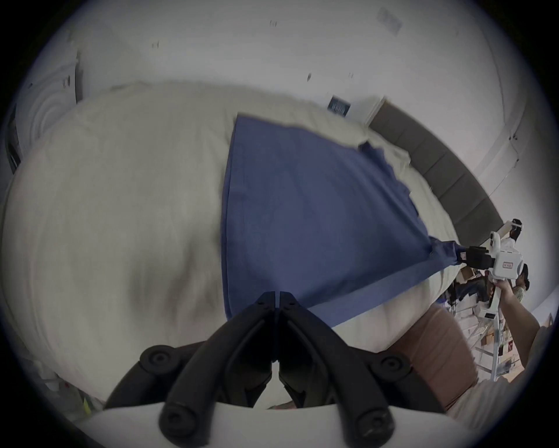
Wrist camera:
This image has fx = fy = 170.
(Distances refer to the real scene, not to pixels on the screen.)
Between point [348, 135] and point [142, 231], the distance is 72 centimeters.
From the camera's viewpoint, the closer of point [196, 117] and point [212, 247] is point [212, 247].
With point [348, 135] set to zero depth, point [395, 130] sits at 23 centimeters.
